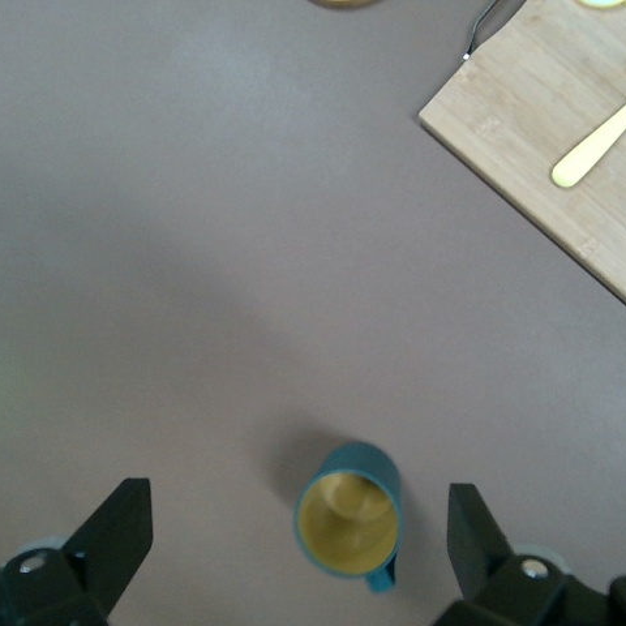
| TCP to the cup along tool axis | 0.28m |
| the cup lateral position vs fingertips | right by 0.03m |
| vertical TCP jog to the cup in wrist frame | down by 0.15m |
